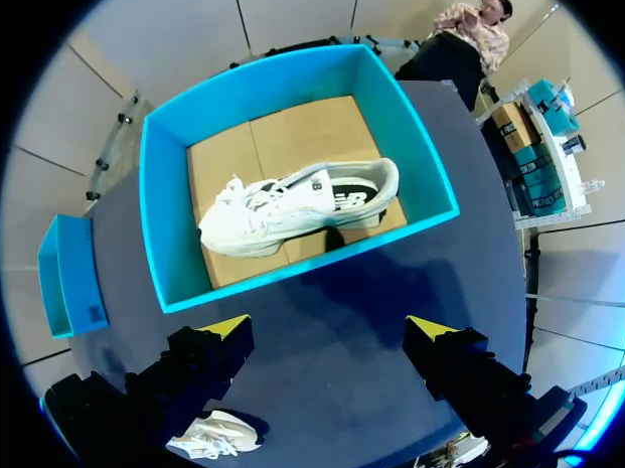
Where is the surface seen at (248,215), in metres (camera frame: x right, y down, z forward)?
(-0.078, -0.022, 0.249)

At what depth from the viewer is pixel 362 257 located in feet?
1.111

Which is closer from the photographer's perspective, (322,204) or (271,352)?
(322,204)

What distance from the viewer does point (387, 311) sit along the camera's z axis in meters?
0.329

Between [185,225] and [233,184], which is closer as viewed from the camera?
[233,184]

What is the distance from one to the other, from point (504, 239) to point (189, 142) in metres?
0.711

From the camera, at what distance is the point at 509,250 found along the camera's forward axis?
0.335 meters

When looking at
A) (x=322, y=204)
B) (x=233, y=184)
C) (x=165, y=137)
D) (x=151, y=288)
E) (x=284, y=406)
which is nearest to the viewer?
(x=322, y=204)

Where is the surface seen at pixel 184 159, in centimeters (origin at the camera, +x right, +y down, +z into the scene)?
(-25.4, -14.8, 34.6)

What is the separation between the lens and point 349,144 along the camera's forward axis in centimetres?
35.2

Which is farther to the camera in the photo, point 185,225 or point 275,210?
point 185,225

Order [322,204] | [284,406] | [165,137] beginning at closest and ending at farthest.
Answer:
[322,204]
[165,137]
[284,406]

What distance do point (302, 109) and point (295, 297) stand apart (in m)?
0.345

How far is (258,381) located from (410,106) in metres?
0.510

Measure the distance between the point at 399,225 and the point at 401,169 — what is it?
0.317ft

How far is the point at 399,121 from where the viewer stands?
0.826 feet

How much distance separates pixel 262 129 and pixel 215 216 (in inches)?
7.57

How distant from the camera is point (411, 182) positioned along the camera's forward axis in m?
0.284

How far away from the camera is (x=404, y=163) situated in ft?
0.933

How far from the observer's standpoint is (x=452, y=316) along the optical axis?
32.5 cm

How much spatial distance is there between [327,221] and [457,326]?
344 millimetres

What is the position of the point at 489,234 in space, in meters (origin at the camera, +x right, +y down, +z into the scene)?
(0.380, -0.005, 0.340)

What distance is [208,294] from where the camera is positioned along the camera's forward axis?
7.75 inches
